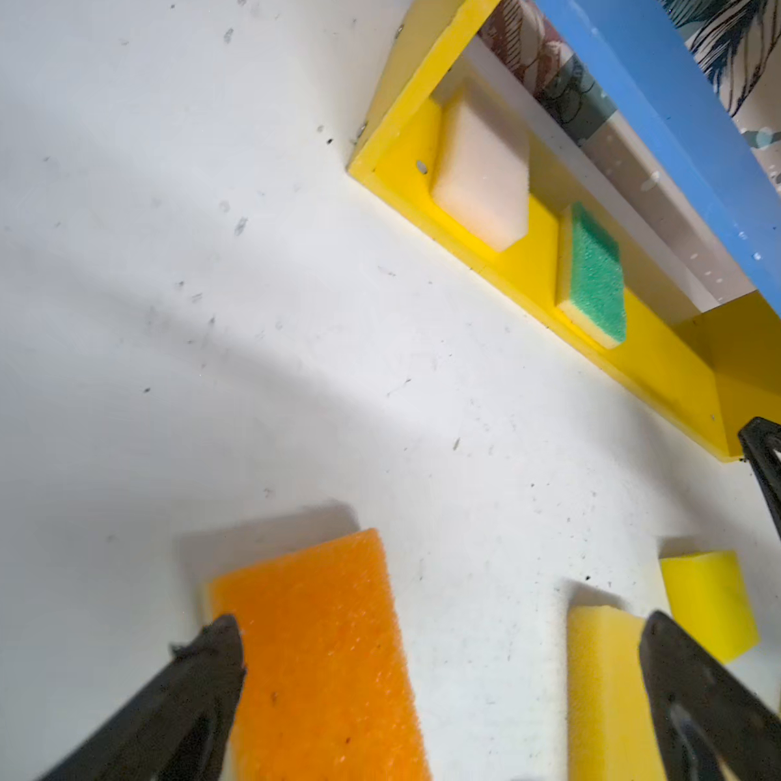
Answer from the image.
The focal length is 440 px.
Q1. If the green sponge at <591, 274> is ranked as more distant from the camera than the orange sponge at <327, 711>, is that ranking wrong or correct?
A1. correct

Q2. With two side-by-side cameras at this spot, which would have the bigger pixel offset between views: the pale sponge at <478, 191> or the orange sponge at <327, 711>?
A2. the orange sponge

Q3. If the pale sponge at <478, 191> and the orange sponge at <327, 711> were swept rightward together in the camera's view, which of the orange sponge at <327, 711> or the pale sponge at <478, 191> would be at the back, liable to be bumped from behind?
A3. the orange sponge

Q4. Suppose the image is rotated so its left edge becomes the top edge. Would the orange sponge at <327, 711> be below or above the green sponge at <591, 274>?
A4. above

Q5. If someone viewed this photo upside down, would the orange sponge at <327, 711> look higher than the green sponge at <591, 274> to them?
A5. yes

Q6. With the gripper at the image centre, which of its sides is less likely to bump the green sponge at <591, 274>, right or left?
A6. left

